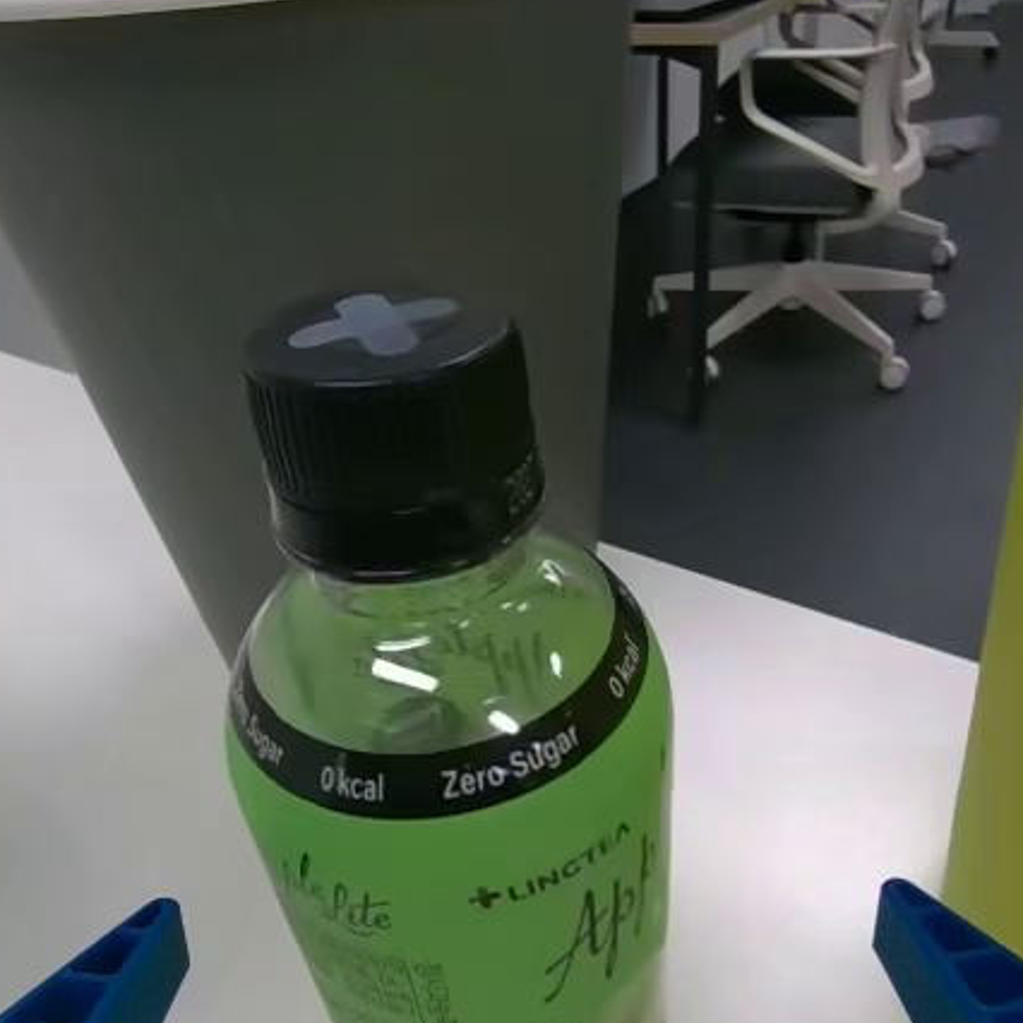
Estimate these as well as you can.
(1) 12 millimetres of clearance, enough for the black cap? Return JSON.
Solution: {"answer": false}
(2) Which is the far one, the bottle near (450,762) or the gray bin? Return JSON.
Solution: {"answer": "gray bin"}
